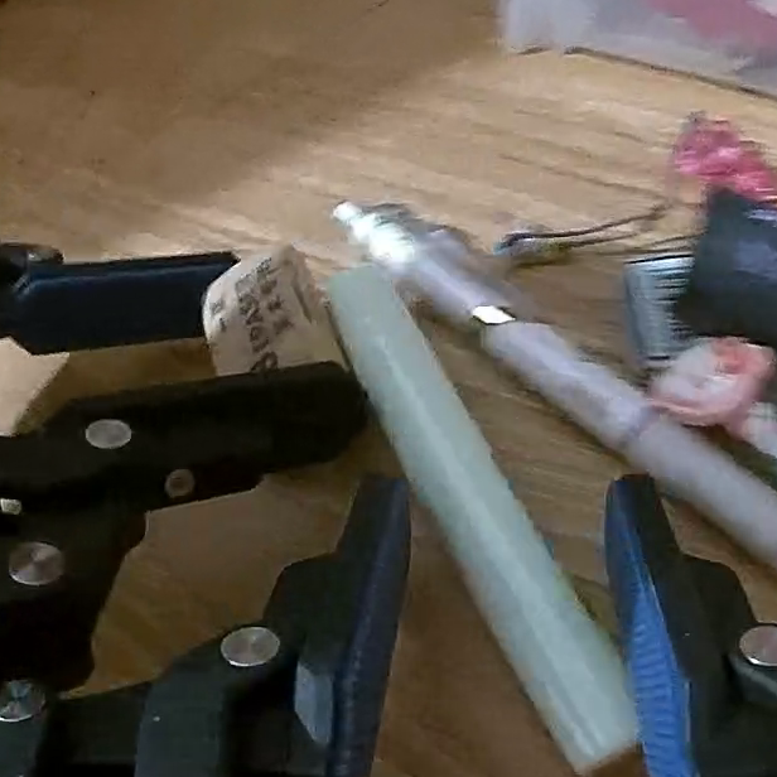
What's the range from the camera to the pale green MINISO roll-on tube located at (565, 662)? Approximately 10.5 centimetres.
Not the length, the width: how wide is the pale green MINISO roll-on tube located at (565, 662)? Approximately 1.3 centimetres.
